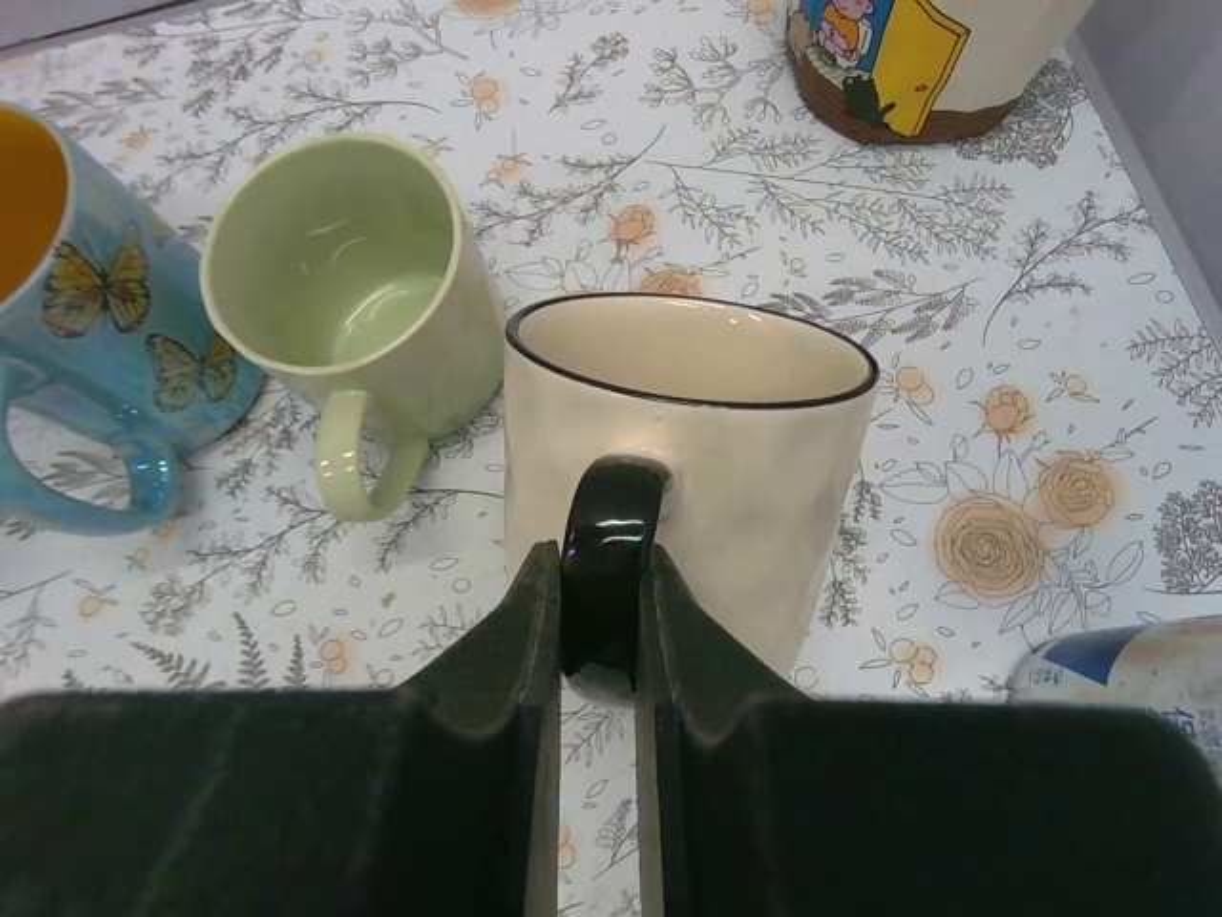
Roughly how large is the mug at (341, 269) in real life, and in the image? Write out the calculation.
Actual size ≈ 11.3 cm
Endpoints: (272, 157), (444, 437)
Size in pixels = √((444 − 272)² + (437 − 157)²) = 329 px
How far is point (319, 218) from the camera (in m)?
0.274
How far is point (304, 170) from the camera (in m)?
0.256
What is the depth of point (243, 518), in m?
0.308
